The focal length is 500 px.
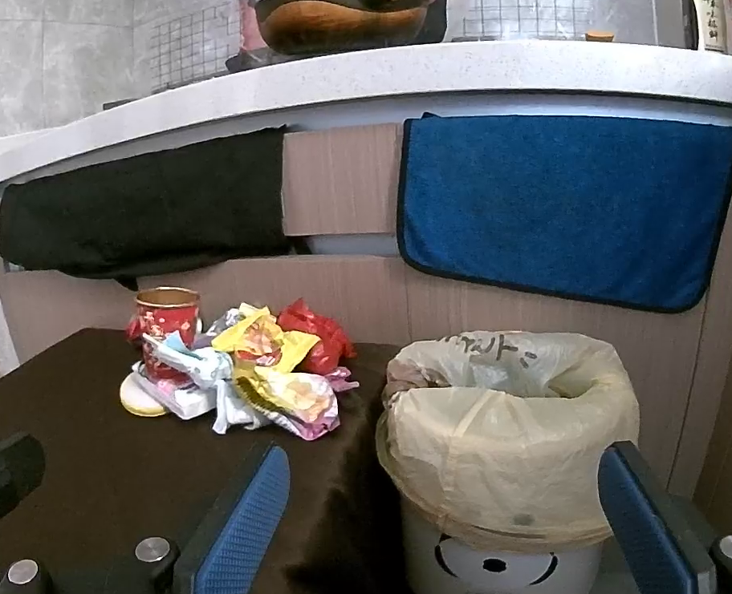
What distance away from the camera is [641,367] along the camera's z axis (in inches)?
21.03

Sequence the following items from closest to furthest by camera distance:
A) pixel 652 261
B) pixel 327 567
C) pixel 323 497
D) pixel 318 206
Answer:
pixel 327 567, pixel 323 497, pixel 652 261, pixel 318 206

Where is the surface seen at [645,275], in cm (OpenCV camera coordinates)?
(31.1, -2.7, 49.0)

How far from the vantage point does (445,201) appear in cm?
53.8

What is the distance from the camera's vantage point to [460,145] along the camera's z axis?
514mm

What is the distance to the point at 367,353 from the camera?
0.608 meters

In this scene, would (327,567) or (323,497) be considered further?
(323,497)

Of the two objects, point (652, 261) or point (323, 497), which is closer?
point (323, 497)

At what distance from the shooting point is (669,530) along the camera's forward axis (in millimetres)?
67

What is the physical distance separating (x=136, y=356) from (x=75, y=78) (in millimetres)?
898

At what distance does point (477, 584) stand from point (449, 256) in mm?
356

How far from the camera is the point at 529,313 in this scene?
1.832ft

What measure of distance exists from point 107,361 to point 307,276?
1.056 ft

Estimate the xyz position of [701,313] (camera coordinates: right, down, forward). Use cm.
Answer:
(39.4, 1.7, 48.9)

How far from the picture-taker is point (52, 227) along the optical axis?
73.0cm

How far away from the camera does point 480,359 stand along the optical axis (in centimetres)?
46.7

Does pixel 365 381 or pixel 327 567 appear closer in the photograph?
pixel 327 567

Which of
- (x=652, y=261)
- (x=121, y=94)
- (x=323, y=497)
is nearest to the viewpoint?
(x=323, y=497)

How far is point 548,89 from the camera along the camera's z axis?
0.449 metres

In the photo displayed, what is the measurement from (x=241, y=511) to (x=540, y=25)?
1112 millimetres

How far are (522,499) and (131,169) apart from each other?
65.5 centimetres

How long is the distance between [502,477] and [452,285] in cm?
26.5

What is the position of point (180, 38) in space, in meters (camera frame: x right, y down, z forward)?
(-0.541, -0.718, 1.183)
